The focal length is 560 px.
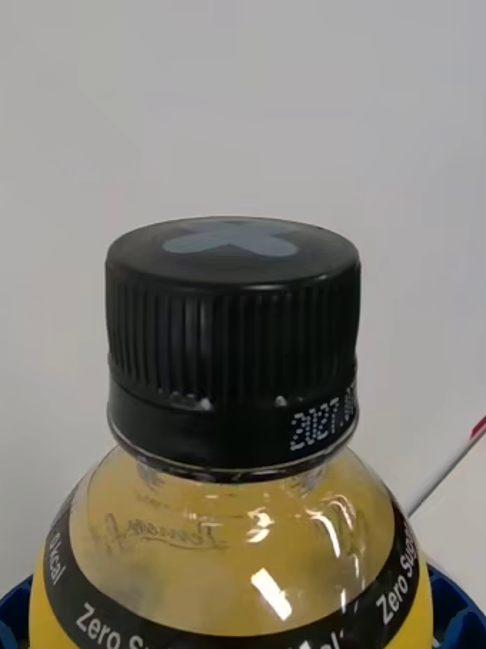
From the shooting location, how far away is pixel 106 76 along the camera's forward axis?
0.248m

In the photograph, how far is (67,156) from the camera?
0.813 feet

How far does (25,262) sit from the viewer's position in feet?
0.807

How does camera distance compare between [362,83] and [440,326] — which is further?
[440,326]

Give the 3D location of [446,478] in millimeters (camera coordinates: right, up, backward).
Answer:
(237, -179, -643)

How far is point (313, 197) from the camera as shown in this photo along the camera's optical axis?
1.124 feet

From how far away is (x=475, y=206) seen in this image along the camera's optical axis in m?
0.475

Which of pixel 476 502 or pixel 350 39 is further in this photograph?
pixel 476 502

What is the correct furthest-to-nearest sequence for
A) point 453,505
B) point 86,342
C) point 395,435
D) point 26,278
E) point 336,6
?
1. point 453,505
2. point 395,435
3. point 336,6
4. point 86,342
5. point 26,278

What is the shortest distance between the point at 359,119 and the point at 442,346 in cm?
25.5

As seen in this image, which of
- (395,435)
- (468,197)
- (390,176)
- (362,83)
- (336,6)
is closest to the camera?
(336,6)

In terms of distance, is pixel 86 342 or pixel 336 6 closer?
pixel 86 342

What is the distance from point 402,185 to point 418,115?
45 mm

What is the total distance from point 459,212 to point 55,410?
35.2 centimetres

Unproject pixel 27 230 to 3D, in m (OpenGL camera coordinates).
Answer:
(-0.093, 0.040, -0.245)

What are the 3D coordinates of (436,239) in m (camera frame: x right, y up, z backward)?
(0.153, 0.067, -0.451)

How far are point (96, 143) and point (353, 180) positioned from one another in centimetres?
17.3

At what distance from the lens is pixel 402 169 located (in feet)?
1.291

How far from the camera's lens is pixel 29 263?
0.247 metres

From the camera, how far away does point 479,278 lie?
20.63 inches

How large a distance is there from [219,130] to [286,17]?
65mm

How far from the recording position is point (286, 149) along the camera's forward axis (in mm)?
316

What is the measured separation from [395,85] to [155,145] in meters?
0.175
